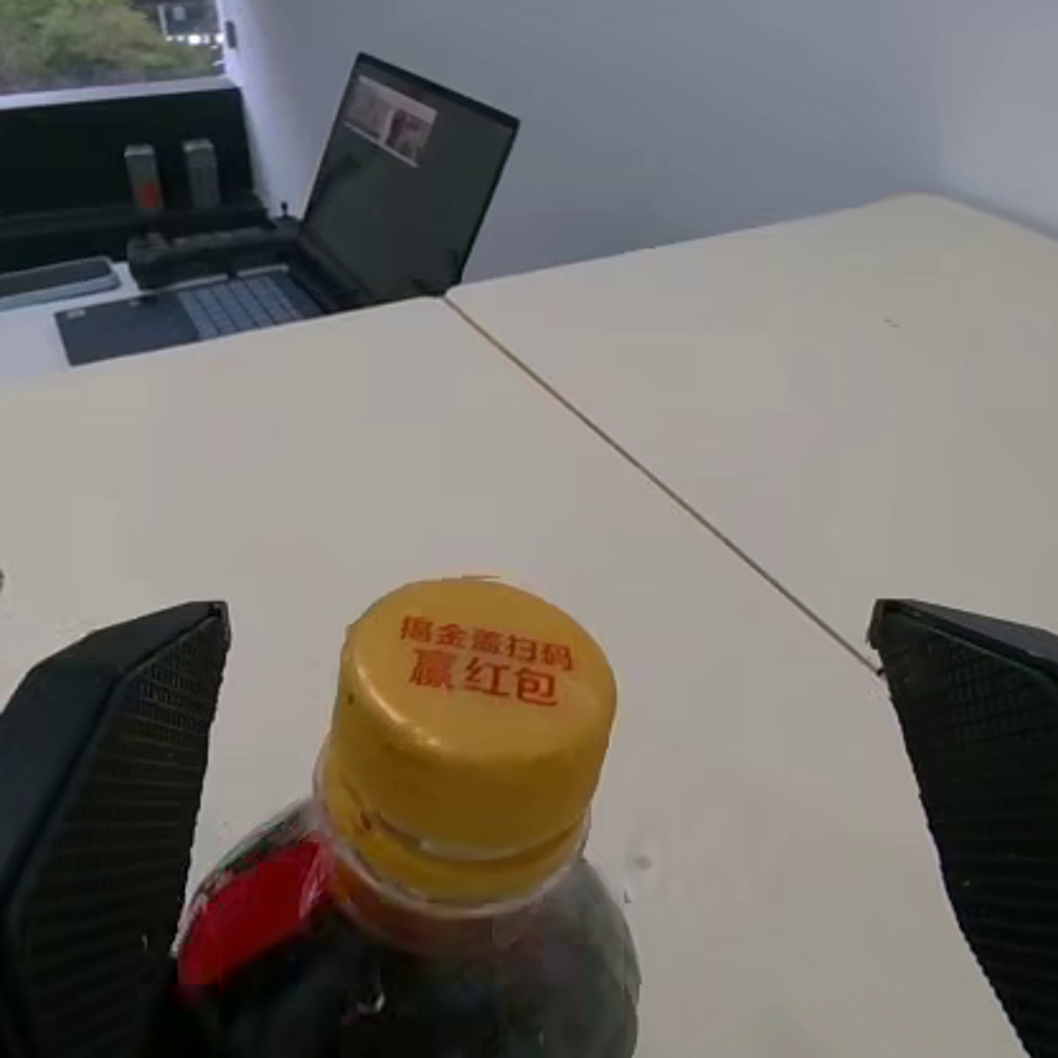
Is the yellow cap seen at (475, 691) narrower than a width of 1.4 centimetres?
no

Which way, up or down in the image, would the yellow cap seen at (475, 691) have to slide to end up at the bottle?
down

